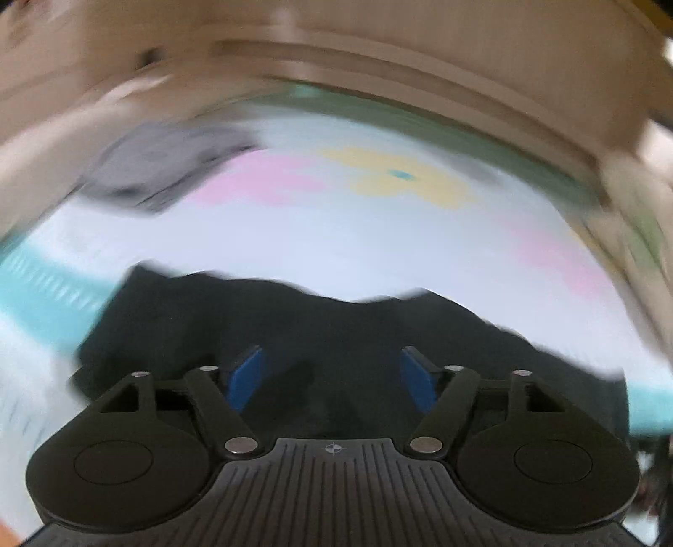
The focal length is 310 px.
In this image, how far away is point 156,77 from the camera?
664mm

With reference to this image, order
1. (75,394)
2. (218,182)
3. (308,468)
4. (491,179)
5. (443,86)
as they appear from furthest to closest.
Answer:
(443,86) → (491,179) → (218,182) → (75,394) → (308,468)

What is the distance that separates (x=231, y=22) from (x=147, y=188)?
1064 mm

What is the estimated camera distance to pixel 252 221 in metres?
0.387

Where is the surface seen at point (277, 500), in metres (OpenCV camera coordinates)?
(-0.010, 0.040, 0.046)

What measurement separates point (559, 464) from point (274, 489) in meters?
0.059

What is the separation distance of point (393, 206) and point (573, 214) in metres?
0.671

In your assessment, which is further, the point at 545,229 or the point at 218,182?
the point at 545,229

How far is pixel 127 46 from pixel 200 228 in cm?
85.0

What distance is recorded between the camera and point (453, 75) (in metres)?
0.917

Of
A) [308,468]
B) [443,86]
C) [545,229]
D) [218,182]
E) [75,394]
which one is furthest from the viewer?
[443,86]

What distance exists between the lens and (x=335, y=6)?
2.748 feet

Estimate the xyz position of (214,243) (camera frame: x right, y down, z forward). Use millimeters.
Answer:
(-136, -38, 342)

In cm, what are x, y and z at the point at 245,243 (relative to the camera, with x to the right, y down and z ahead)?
(-10.2, -3.8, 35.3)

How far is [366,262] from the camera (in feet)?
1.211

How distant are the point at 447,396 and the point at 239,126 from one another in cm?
73.0

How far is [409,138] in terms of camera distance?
0.816 metres

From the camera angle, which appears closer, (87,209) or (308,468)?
(308,468)

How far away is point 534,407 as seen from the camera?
7.4 cm

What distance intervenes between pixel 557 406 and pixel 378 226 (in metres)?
0.381

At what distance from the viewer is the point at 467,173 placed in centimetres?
70.5

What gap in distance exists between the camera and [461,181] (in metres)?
0.648
